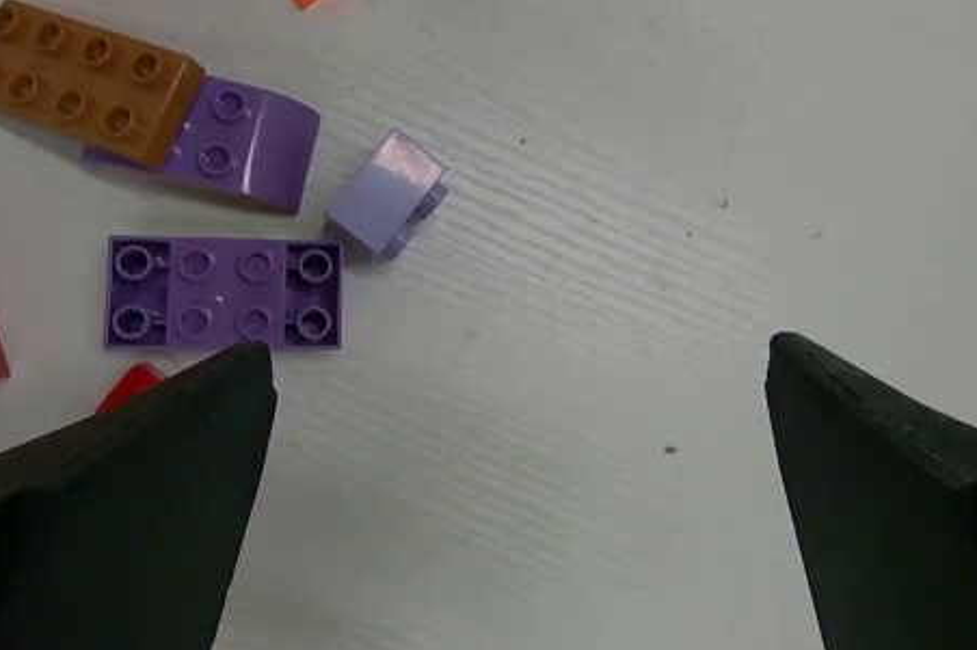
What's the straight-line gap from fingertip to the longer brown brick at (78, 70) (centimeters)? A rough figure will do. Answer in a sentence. The gap from the gripper tips to the longer brown brick at (78, 70) is around 16 centimeters.
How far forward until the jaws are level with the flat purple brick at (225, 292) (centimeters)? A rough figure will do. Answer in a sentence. For the fingertips to be even with the flat purple brick at (225, 292), the arm must advance 6 centimeters.
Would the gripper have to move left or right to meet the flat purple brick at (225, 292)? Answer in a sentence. The flat purple brick at (225, 292) lies to the gripper's left.
